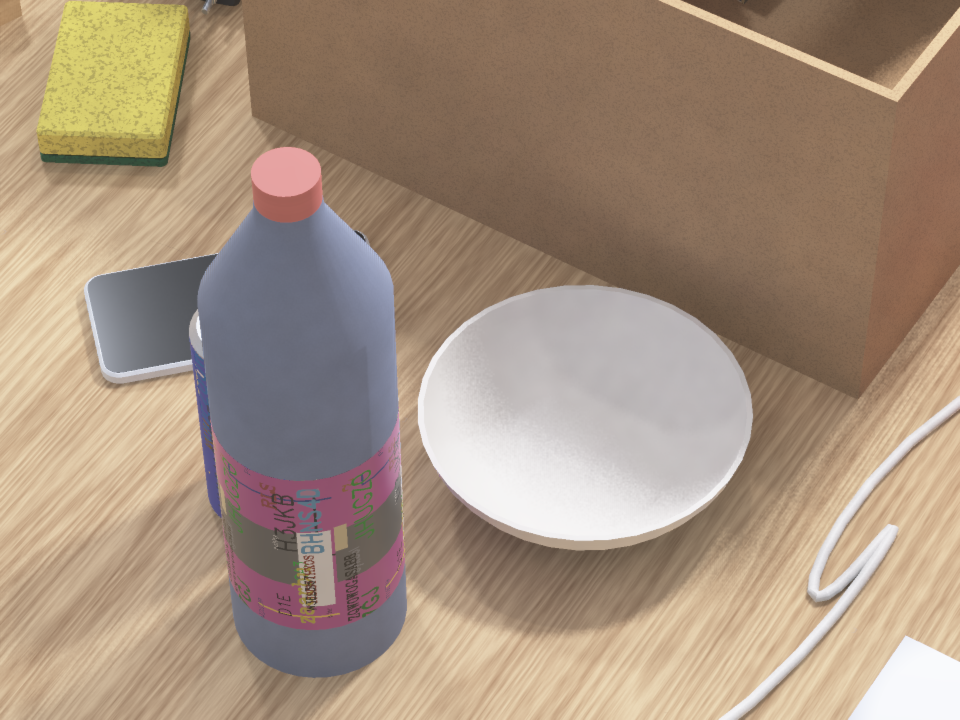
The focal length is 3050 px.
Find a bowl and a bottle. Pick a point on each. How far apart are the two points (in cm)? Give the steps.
Bowl: at (585, 416), depth ~ 161.7 cm
Bottle: at (305, 428), depth ~ 136.8 cm
Difference in the image plane ~ 13.4 cm
Depth difference = 161.7 - 136.8 = 24.9 cm
Distance = sqrt(difference in the image plane**2 + depth difference**2) = sqrt(13.4**2 + 24.9**2) = 28.3 cm
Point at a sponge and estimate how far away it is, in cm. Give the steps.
Location: (114, 84)
Edges: (50, 71), (179, 95)
Span in pixels = sqrt((179 - 50)**2 + (95 - 71)**2) = 131 px
True span ~ 7.6 cm
Depth = focal length * true span / span in pixels = 3050 * 7.6 / 131 = 176.9 cm
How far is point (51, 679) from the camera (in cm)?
151.3
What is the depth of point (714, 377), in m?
1.602
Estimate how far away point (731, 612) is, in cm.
153.7
